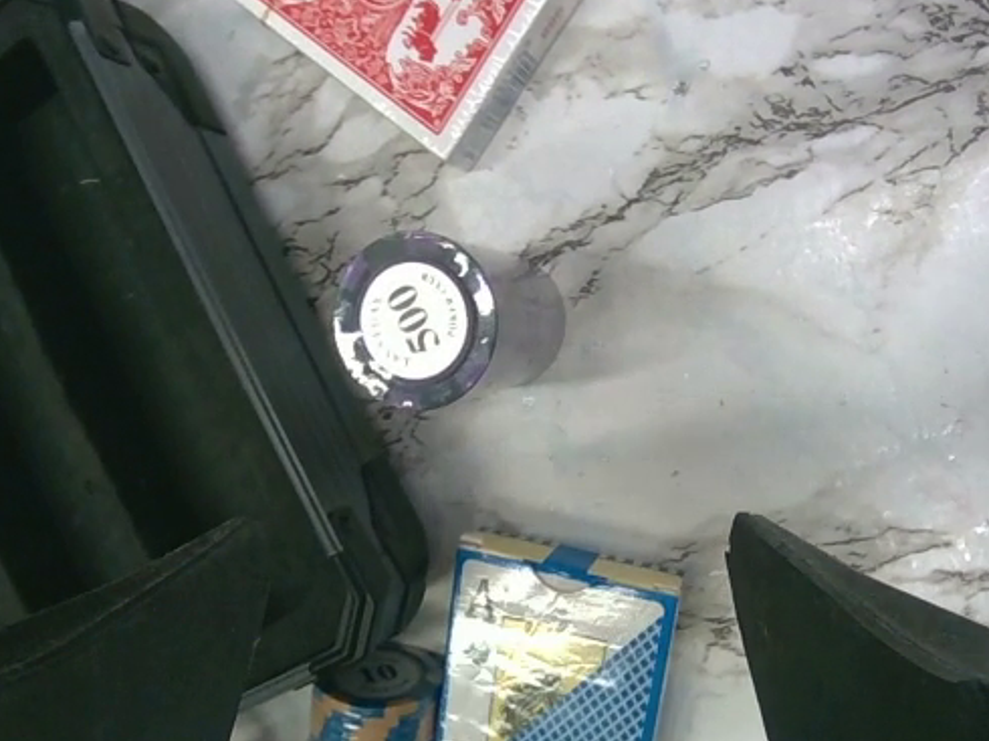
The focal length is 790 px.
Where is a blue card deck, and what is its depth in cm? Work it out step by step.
Location: (552, 703)
Endpoints: (442, 682), (656, 722)
Size in pixels = √((656 − 442)² + (722 − 682)²) = 218 px
Physical size ≈ 6.4 cm
Distance from the camera = focal length × physical size ÷ size in pixels = 790 × 6.4 ÷ 218 = 23.2 cm
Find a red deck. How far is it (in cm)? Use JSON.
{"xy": [410, 17], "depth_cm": 21.5}
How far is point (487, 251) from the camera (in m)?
0.238
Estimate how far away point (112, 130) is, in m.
0.207
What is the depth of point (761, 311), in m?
0.218
